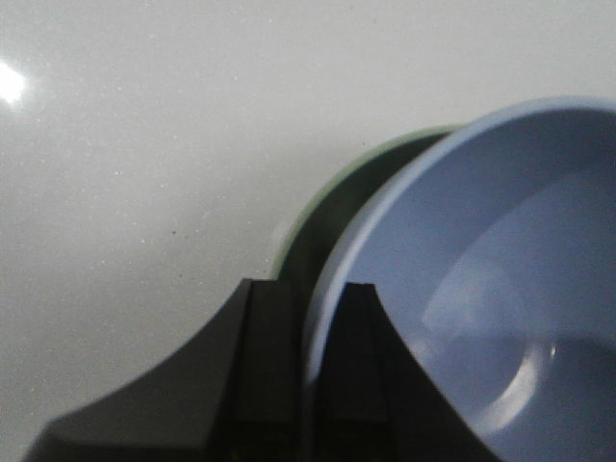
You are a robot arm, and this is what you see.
> Would the green bowl at [327, 206] be farther from the viewpoint than the spot at pixel [378, 203]?
yes
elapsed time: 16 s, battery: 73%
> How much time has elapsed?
The elapsed time is 16 s.
> Determine whether the spot at pixel [528, 124] is located at a distance greater than 4 in from the camera.
yes
> Say how much deeper the spot at pixel [479, 206] sits than the spot at pixel [147, 383]. [inches]
2.8 in
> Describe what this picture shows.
A close-up from a gripper camera shows dark gripper fingers at the rim of a blue bowl, with a green-rimmed bowl partly hidden behind it on a pale surface.
> Please tell me the depth of the blue bowl at [481, 290] as seen from the camera. [inches]
6.1 in
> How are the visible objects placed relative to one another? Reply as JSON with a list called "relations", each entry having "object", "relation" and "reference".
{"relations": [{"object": "green bowl", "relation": "partly hidden behind", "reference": "blue bowl"}, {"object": "green bowl", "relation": "on", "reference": "pale surface"}, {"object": "gripper fingers", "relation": "next to", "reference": "rim of the blue bowl"}]}
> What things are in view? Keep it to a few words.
Blue bowl, green bowl, dark gripper fingers, pale surface
